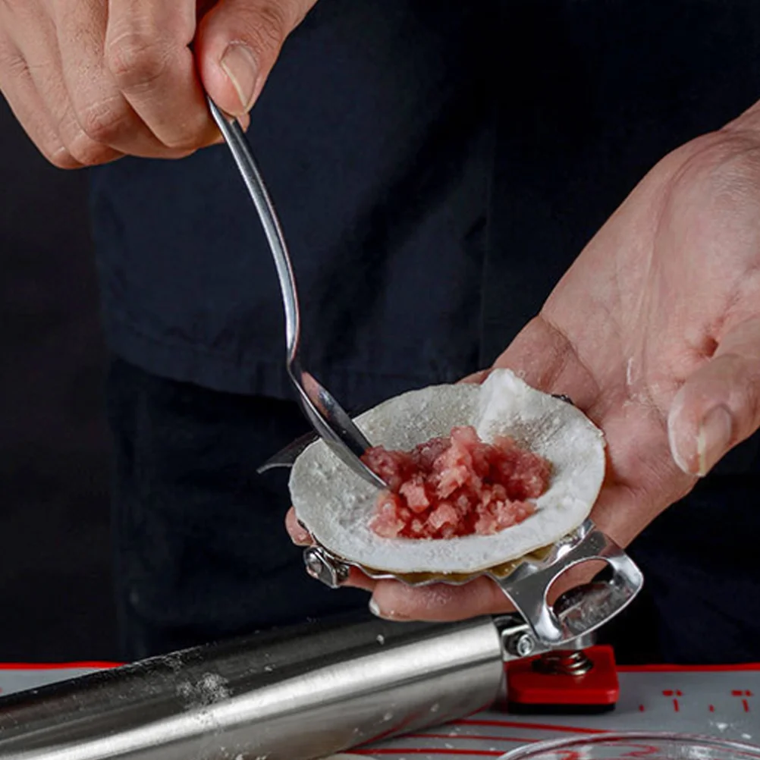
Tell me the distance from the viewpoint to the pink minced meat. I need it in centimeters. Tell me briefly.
59.6 cm.
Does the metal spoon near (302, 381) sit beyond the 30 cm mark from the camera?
Yes
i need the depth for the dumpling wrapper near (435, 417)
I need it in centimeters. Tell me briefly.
I'd estimate 64.8 cm.
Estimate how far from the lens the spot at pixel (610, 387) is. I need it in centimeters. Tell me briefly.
It's about 63.9 cm away.
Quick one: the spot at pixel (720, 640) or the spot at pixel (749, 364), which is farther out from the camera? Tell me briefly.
The spot at pixel (720, 640) sits farther back.
